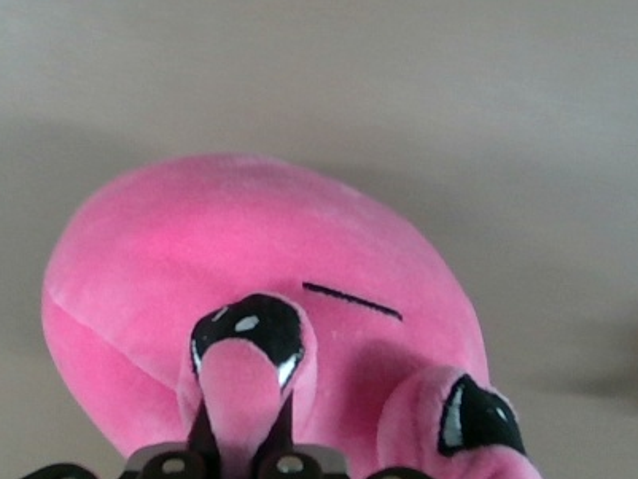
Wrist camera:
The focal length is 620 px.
What's the depth to the surface at (548,250)? A rough figure will do. 19 in.
What's the straight distance from the surface at (459,179) over to the surface at (474,244)? A rough figure will do. 2 in.
i need the depth for the surface at (223,268)
A rough figure will do. 8 in.
The surface at (62,191) further away than the surface at (474,244)? No.
